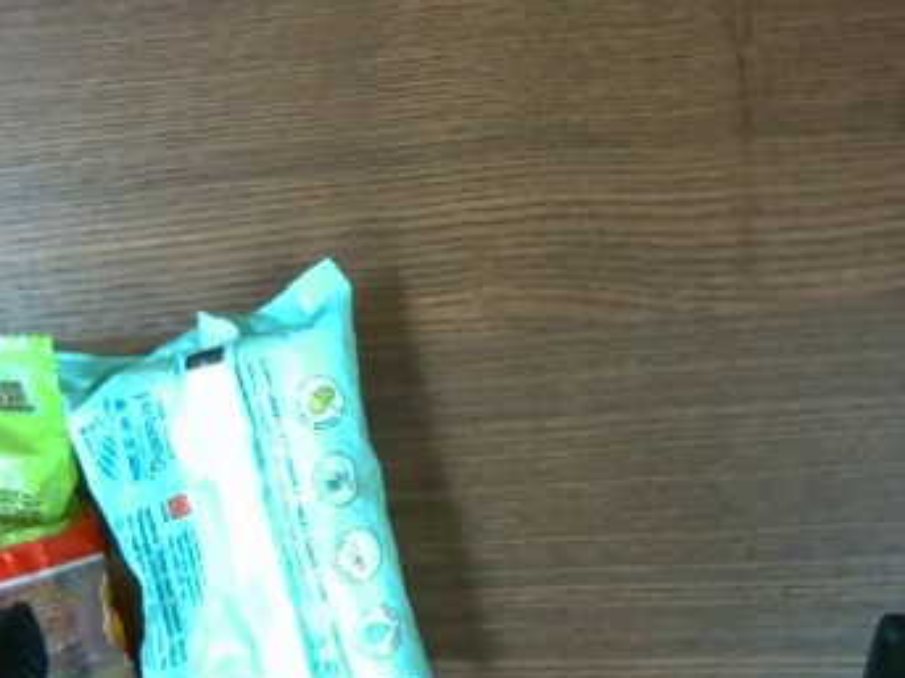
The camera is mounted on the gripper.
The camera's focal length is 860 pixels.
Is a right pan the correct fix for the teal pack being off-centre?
no
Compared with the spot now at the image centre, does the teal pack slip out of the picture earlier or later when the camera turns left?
later
